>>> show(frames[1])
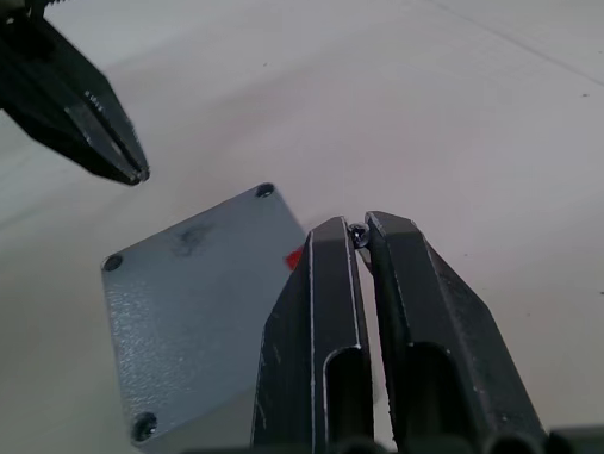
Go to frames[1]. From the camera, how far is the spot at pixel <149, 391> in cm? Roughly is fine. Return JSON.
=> {"value_cm": 13}
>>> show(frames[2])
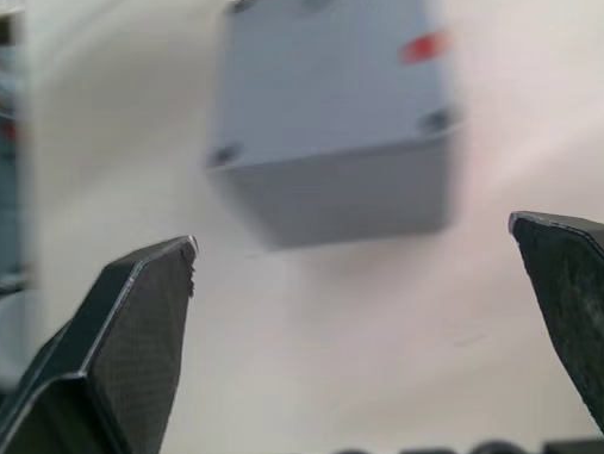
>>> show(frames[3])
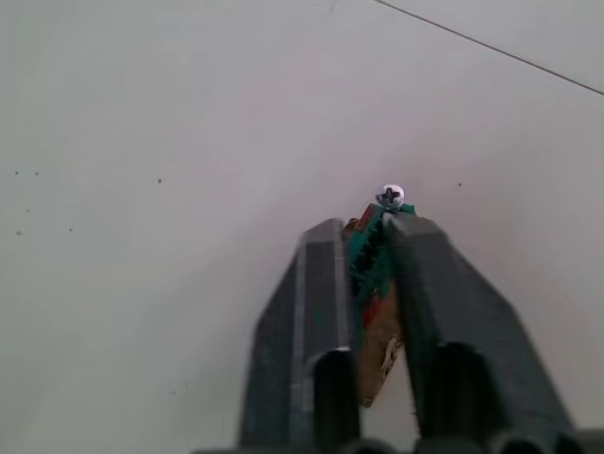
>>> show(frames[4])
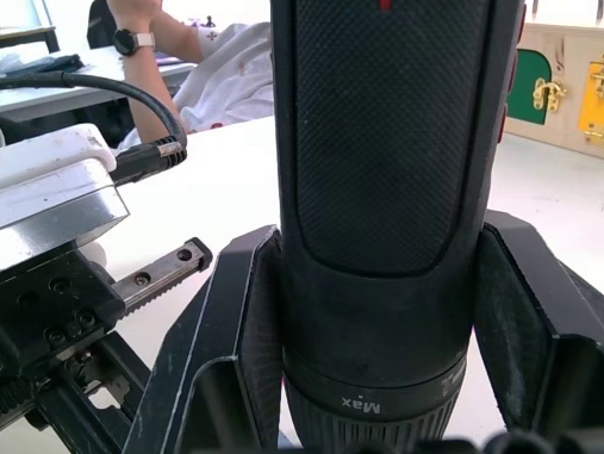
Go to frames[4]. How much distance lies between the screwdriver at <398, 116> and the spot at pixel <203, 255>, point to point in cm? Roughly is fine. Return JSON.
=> {"value_cm": 14}
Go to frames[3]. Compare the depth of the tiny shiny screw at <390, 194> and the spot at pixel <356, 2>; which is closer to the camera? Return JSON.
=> {"value": "tiny shiny screw at <390, 194>"}
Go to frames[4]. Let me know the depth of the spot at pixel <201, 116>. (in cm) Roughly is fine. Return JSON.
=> {"value_cm": 93}
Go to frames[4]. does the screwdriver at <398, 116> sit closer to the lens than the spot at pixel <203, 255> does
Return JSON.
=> {"value": true}
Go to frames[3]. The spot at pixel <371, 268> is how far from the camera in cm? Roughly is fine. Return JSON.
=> {"value_cm": 10}
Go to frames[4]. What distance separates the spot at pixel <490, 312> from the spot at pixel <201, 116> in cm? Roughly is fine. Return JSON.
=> {"value_cm": 92}
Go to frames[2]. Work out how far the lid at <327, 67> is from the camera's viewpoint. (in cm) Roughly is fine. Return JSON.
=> {"value_cm": 14}
